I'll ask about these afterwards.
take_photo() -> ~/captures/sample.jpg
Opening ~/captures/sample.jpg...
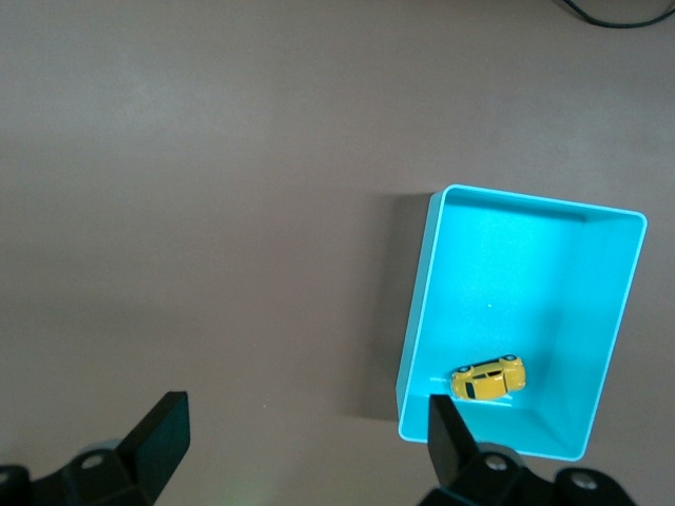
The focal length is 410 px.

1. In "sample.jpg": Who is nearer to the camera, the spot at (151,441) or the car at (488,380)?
spot at (151,441)
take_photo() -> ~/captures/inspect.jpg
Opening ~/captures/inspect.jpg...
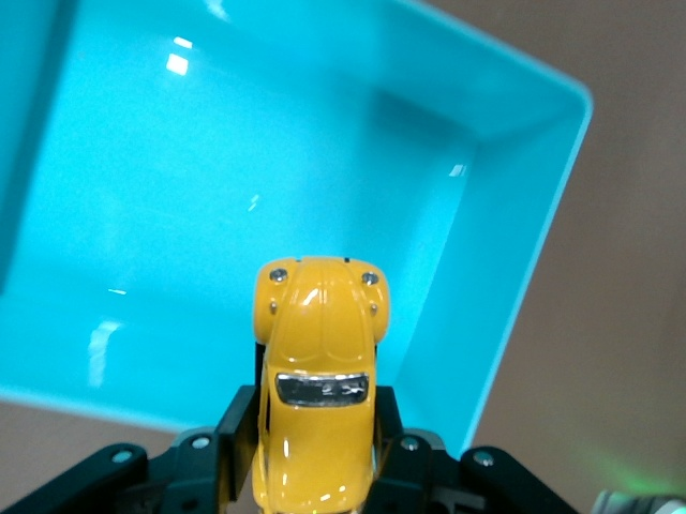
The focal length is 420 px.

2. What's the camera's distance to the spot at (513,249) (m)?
0.26
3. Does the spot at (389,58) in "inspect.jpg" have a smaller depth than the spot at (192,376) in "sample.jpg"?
Yes.
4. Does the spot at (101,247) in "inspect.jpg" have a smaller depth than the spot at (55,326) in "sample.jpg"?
Yes.
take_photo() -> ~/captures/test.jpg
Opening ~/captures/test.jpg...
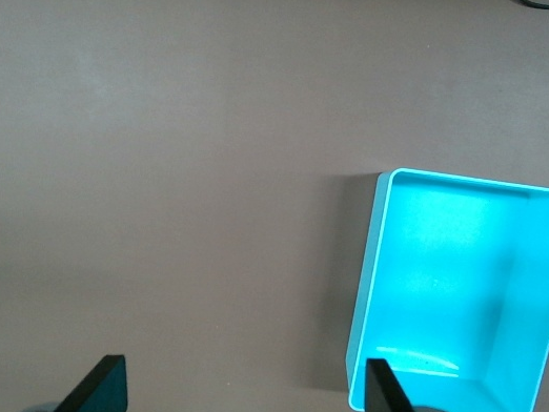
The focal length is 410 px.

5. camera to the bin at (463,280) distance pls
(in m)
0.60
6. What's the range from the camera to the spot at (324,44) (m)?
0.56
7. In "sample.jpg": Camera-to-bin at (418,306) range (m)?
0.51
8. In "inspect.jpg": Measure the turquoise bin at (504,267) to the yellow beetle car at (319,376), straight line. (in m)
0.17
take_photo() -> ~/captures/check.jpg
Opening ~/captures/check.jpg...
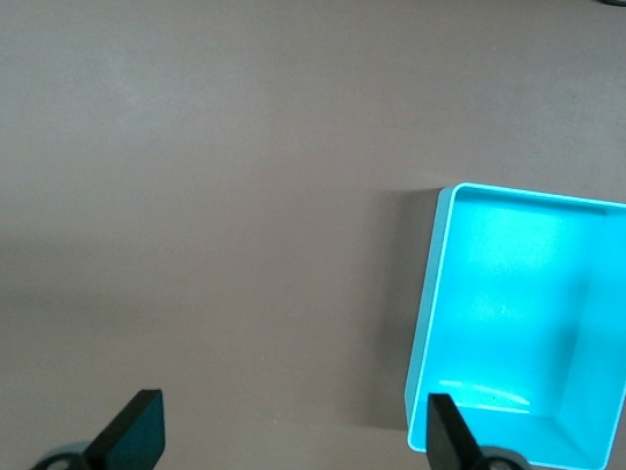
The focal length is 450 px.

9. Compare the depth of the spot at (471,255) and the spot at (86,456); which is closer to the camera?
spot at (86,456)
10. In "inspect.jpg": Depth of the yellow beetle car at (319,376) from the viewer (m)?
0.13
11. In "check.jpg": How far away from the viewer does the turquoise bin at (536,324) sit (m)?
0.59
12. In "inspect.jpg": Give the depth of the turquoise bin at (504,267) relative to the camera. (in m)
0.26
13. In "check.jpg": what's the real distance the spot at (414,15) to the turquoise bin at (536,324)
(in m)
0.43
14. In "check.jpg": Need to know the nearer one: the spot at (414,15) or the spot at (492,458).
spot at (492,458)
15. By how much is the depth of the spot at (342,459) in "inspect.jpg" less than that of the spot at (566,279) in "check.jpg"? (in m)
0.45
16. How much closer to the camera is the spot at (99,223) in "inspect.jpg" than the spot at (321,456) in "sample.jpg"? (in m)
0.35
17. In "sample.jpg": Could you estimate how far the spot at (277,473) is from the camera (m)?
0.63
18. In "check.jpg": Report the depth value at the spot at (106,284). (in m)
0.62
